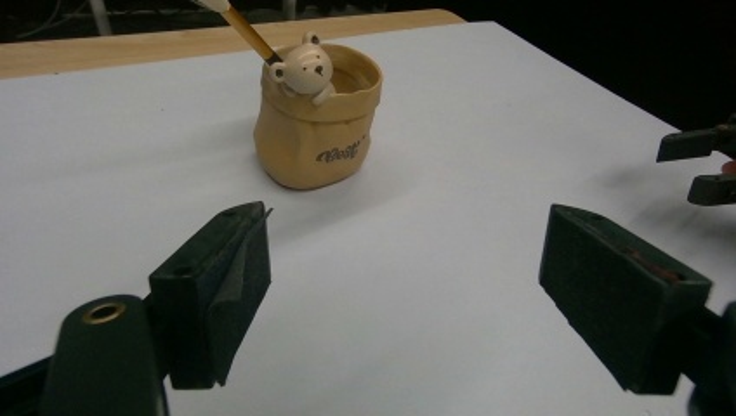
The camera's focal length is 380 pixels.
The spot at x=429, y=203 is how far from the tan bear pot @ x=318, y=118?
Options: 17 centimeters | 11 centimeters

11 centimeters

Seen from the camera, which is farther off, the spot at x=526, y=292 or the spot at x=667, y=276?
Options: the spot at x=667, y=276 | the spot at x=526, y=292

the spot at x=526, y=292

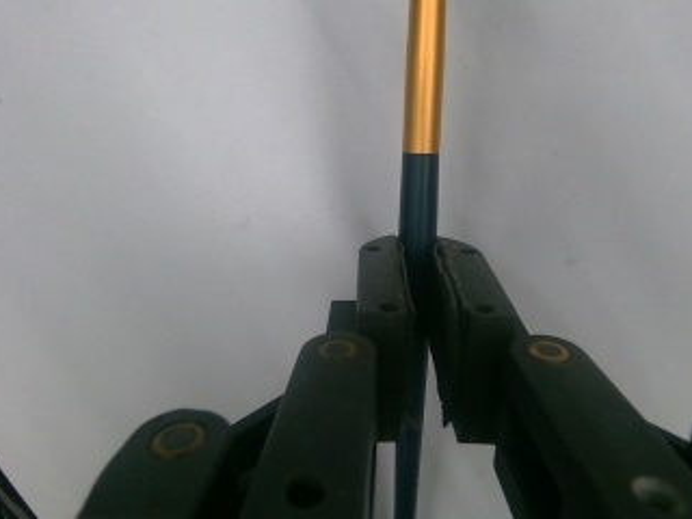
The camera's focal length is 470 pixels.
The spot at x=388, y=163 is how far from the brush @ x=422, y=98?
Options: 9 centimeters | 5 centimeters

5 centimeters

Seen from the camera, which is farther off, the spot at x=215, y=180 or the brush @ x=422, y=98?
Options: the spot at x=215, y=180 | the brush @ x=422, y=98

the spot at x=215, y=180

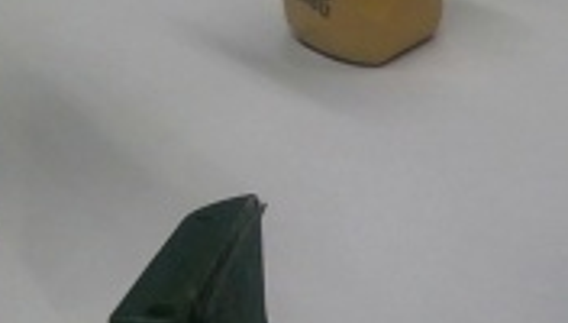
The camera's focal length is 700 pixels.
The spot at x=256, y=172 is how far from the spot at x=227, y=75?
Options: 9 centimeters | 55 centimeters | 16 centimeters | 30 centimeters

9 centimeters

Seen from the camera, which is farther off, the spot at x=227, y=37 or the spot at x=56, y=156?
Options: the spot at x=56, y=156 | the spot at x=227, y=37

the spot at x=227, y=37

